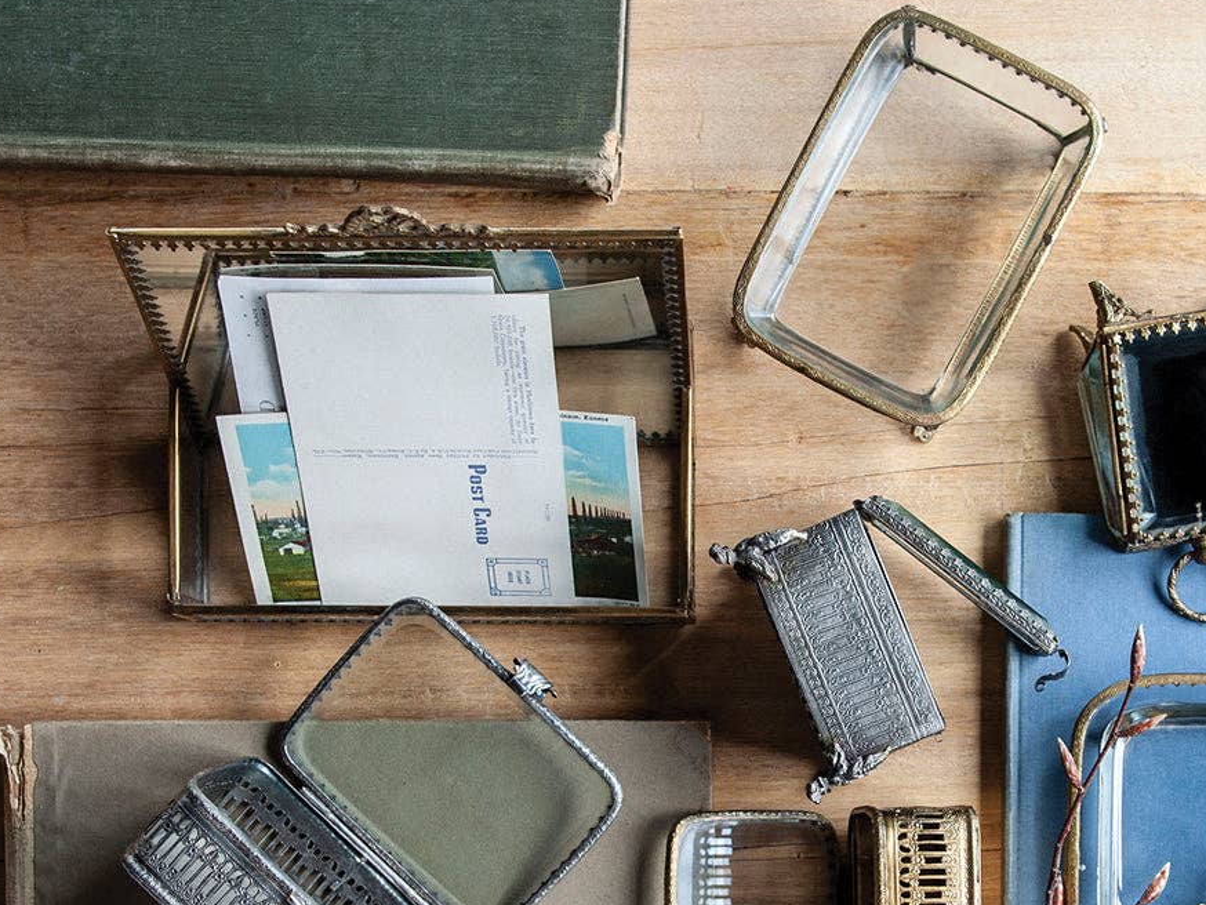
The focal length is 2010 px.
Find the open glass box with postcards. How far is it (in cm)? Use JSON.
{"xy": [418, 247], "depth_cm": 60.3}
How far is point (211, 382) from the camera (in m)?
0.66
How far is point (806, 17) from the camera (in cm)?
67.7
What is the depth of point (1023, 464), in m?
0.67
